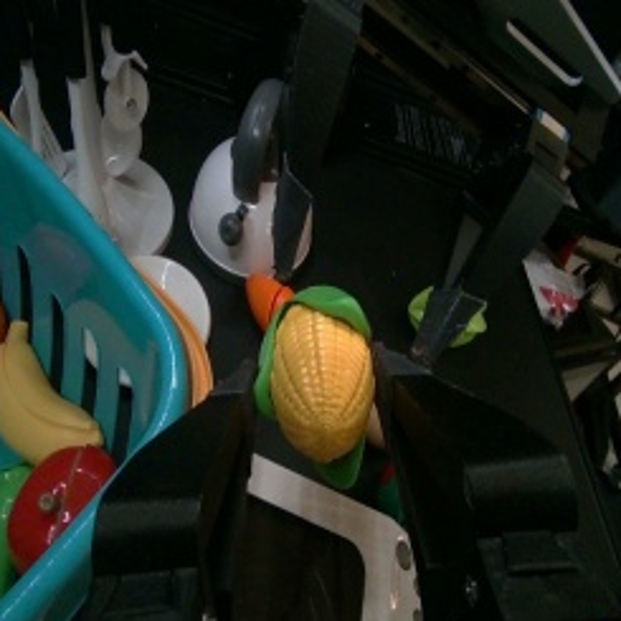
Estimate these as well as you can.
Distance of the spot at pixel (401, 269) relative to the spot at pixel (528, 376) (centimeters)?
about 15.3 cm

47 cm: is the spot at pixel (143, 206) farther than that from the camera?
nope

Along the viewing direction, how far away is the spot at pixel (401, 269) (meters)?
about 0.443 m

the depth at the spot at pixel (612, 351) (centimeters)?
about 83.0 cm

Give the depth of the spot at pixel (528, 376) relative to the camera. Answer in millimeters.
about 409 mm

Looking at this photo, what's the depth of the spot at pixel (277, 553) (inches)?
about 8.9 in

